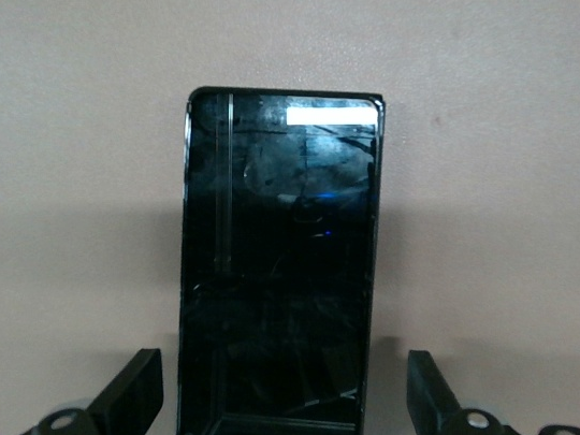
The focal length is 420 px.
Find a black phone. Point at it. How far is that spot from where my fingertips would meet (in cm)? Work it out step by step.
Where the fingertips would meet: pixel (285, 359), depth ≈ 16.4 cm
Black phone: pixel (283, 164), depth ≈ 14.4 cm
Forward = object depth - fingertip depth = 14.4 - 16.4 = -2.0 cm
Right of the fingertips ≈ 0.0 cm
Down from the fingertips ≈ -7.5 cm
Distance = √(forward² + right² + down²) = √((-2.0)² + 0.0² + (-7.5)²) = 7.8 cm
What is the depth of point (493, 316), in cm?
15.9
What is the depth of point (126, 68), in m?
0.157
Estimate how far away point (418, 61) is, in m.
0.152
